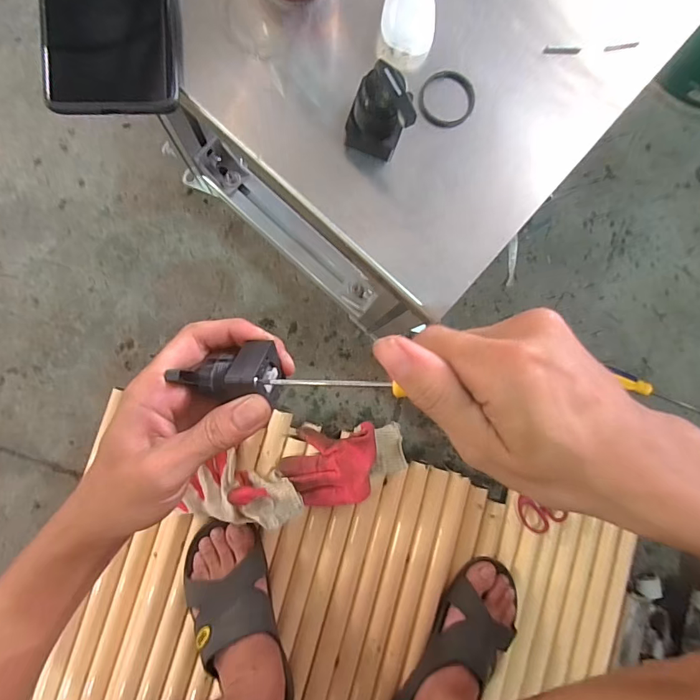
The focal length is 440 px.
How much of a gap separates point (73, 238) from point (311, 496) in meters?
0.482

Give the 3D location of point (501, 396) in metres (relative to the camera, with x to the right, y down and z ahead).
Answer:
(0.057, 0.018, 0.165)

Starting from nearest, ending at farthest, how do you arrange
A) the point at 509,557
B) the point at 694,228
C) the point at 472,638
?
the point at 472,638, the point at 509,557, the point at 694,228

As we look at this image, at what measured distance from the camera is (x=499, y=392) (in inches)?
6.50

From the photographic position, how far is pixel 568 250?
656mm

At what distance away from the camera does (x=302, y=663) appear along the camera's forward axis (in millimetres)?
554

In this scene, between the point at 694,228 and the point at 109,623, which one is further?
the point at 694,228

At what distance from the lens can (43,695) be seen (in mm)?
544

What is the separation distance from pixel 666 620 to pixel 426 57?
2.589ft

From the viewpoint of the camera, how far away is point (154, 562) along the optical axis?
0.561m

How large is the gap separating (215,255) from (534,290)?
467 mm

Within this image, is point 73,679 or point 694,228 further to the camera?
point 694,228

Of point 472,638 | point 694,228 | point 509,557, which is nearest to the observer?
point 472,638

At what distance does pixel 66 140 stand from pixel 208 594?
2.103 feet

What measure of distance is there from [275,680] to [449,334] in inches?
19.01

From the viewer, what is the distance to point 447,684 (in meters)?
0.512

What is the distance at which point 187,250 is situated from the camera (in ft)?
2.018

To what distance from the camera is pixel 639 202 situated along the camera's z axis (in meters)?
0.669

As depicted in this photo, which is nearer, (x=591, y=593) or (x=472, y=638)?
(x=472, y=638)

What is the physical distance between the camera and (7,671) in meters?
0.240

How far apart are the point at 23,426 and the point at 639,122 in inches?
39.31

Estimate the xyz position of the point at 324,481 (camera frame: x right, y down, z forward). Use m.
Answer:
(-0.031, 0.162, 0.535)

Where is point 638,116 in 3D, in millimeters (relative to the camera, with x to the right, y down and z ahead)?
(442, -358, 669)
